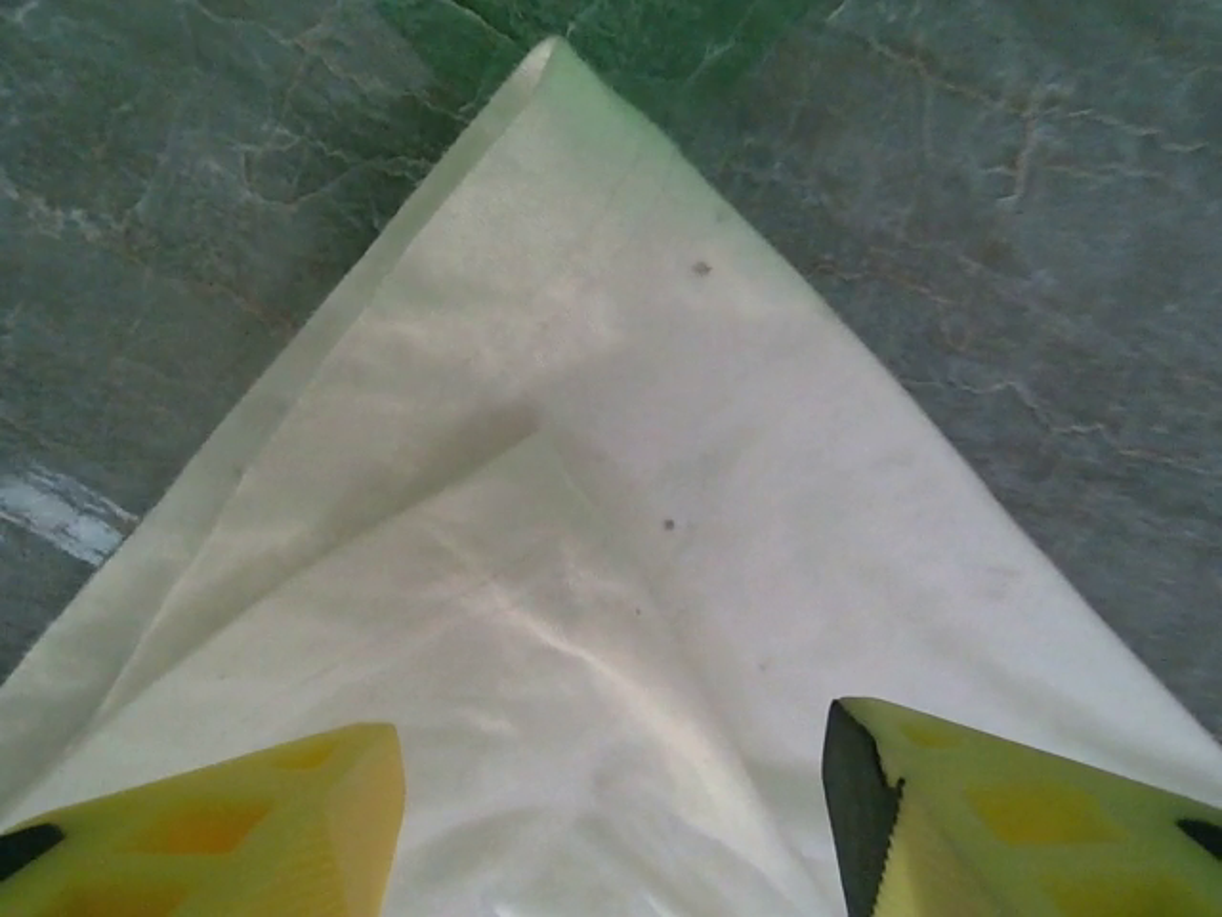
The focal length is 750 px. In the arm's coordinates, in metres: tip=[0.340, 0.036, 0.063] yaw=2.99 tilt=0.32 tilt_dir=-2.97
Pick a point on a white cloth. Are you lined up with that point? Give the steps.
White cloth: pixel (575, 505)
Spot straight below the gripper: (531, 559)
Error right in the picture ≈ 0.009 m
Error up in the picture ≈ 0.010 m
Picture right, in the arm's axes = (cos(yaw), sin(yaw)) = (cos(2.99), sin(2.99)) = (-0.989, 0.151)
Picture up, in the arm's axes = (-sin(yaw), cos(yaw)) = (-0.151, -0.989)
Move = error right × picture right + error up × picture up = 0.009 × (-0.989, 0.151) + 0.010 × (-0.151, -0.989) = (-0.010, -0.009) m
New position = tip + move = (0.340, 0.036) + (-0.010, -0.009) = (0.330, 0.027) m
Distance to move = √((-0.010)² + (-0.009)²) = 0.013 m
Lined up (within 0.02 m)? 0.013 < 0.02, so yes
